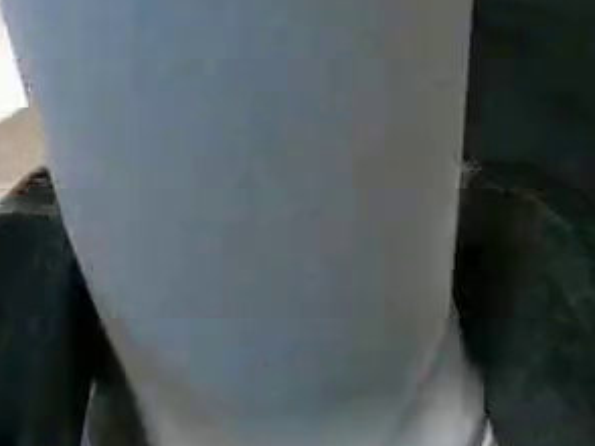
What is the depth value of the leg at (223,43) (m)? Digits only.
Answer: 0.063
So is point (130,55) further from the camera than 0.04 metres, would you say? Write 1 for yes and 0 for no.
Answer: 1
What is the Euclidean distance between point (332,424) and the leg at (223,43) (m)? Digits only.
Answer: 0.045
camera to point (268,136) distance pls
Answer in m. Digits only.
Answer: 0.068
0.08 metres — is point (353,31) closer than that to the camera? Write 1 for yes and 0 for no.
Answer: 1
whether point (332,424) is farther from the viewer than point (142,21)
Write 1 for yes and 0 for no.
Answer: 1
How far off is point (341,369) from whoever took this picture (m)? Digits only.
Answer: 0.085
